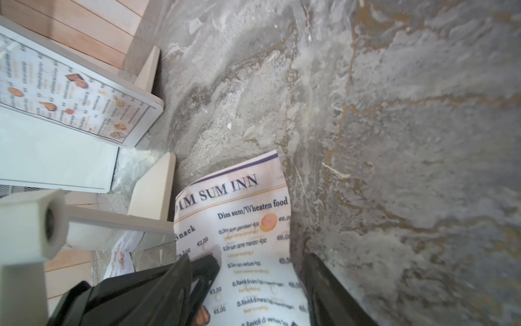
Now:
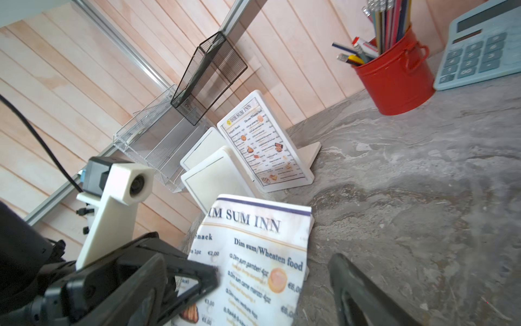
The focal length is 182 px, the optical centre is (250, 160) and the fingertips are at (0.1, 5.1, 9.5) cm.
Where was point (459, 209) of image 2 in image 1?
[288, 55]
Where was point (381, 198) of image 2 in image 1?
[222, 89]
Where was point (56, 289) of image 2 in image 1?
out of view
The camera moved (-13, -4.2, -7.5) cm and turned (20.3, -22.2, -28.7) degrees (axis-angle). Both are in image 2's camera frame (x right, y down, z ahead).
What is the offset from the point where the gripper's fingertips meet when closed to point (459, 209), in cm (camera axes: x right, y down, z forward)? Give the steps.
In image 1: (288, 55)
Lens distortion: small
Corrected for the turn = (288, 55) rotated by (-20.3, 22.2, 28.7) degrees = (398, 165)
Shift in x = 398 - 459 = -61 px
Pixels from centre = 398 - 250 = 148 px
Depth = (focal length * move right - pixels from centre * move ahead) / shift = (182 * (-13) - 148 * (-7.5)) / (-61) = (-2366 - (-1110)) / (-61) = -1256 / (-61) = 20.6 cm
Right of the camera ≈ 23.8 cm
Down from the camera ≈ 5.2 cm
From the fingertips = (right, down, depth) - fingertips = (23.8, 5.2, 20.6) - (0.1, 5.1, 9.5) = (23.7, 0.1, 11.1) cm
Between the fingers? no
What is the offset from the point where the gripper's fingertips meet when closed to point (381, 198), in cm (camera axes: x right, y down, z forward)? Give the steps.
In image 1: (222, 89)
Lens distortion: small
Corrected for the turn = (222, 89) rotated by (-20.3, 22.2, 28.7) degrees = (312, 167)
Shift in x = 312 - 381 = -69 px
Pixels from centre = 312 - 250 = 62 px
Depth = (focal length * move right - pixels from centre * move ahead) / shift = (182 * (-13) - 62 * (-7.5)) / (-69) = (-2366 - (-465)) / (-69) = -1901 / (-69) = 27.6 cm
Right of the camera ≈ 20.0 cm
Down from the camera ≈ 5.4 cm
From the fingertips = (right, down, depth) - fingertips = (20.0, 5.4, 27.6) - (0.1, 5.1, 9.5) = (19.9, 0.3, 18.1) cm
Between the fingers? no
